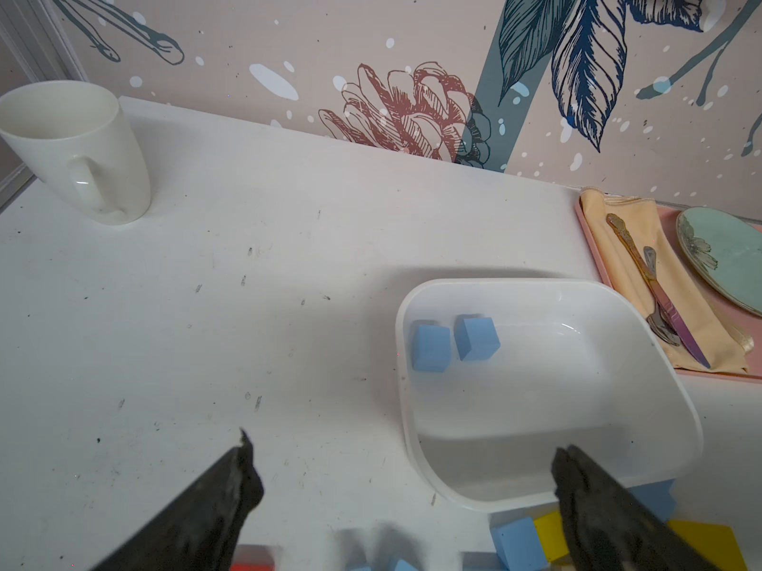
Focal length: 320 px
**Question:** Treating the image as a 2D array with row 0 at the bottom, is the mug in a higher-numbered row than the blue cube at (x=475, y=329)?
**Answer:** Yes.

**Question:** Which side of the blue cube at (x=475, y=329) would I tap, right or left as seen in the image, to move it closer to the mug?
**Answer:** Right.

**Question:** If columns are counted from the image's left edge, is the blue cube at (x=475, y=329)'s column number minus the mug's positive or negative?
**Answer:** Positive.

